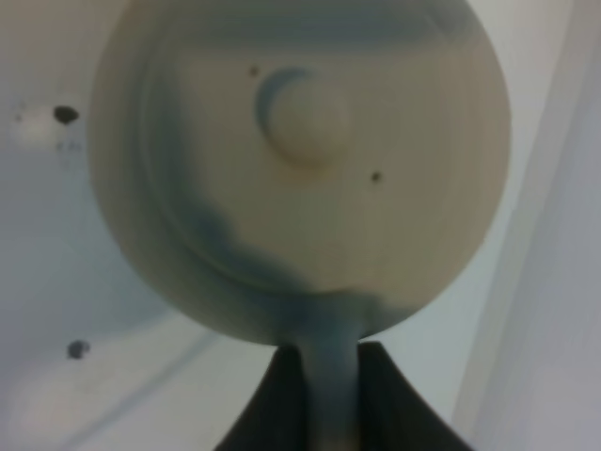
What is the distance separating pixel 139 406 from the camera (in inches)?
9.27

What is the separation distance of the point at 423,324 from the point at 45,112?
30.6 centimetres

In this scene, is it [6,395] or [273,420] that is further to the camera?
[6,395]

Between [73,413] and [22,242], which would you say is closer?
[22,242]

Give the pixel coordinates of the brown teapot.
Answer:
[301,159]

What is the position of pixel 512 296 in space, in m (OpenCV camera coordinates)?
(0.175, 0.059, 0.478)

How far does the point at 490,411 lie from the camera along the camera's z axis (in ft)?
1.70

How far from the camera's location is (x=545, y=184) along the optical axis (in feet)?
1.45

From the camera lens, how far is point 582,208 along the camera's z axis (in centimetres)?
42.9

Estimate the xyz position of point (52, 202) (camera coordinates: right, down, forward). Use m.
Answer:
(-0.076, -0.007, 0.177)

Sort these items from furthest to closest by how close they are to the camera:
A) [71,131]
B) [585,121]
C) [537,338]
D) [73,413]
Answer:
[537,338] > [585,121] > [73,413] > [71,131]

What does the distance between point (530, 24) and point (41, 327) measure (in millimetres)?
331

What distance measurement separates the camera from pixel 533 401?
486 mm

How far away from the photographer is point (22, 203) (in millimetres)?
171

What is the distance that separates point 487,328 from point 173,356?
322 mm

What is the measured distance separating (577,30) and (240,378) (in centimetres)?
32.3

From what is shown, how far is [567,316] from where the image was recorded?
0.45m

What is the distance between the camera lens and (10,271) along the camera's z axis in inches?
6.92
